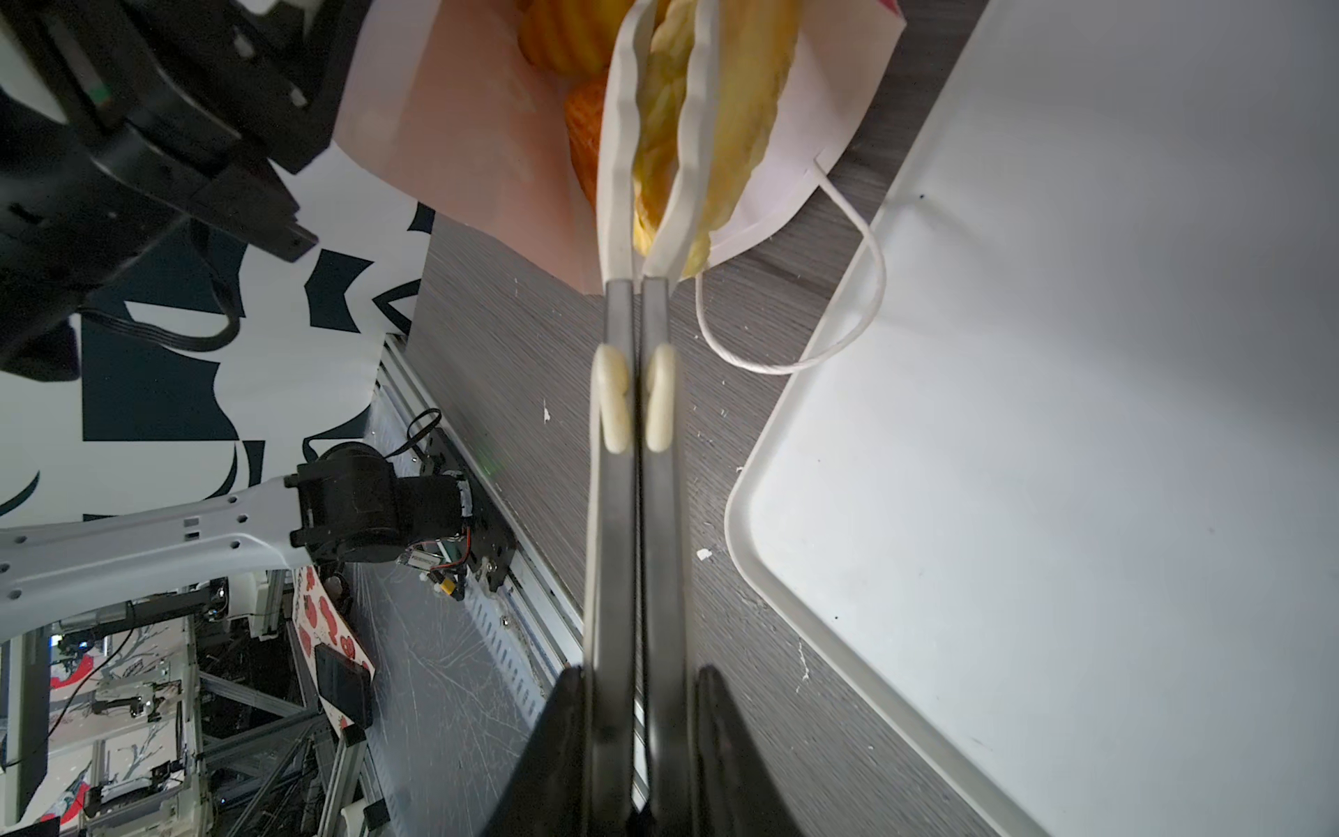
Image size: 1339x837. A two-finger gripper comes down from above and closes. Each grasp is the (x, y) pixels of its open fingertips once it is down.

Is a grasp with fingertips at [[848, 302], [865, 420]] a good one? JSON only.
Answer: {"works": false, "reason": "slips"}

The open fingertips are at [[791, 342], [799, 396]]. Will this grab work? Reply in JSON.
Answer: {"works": true}

